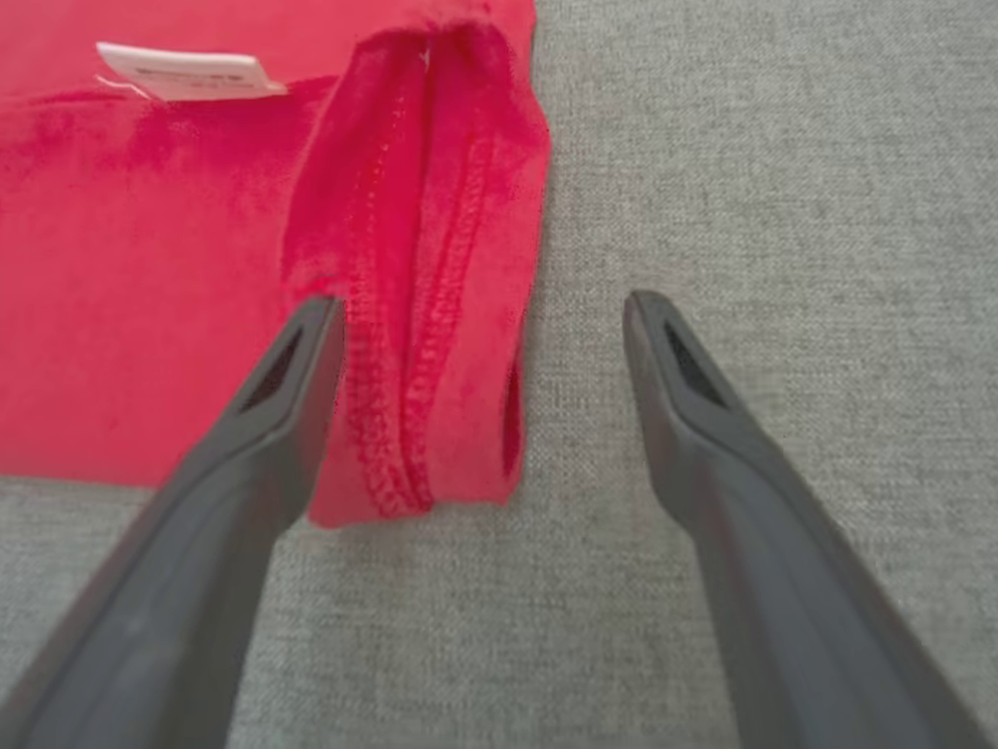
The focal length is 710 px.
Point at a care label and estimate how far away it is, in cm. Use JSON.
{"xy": [177, 74], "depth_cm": 14.8}
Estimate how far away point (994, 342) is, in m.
0.118
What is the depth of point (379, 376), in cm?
12.4
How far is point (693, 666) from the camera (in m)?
0.101
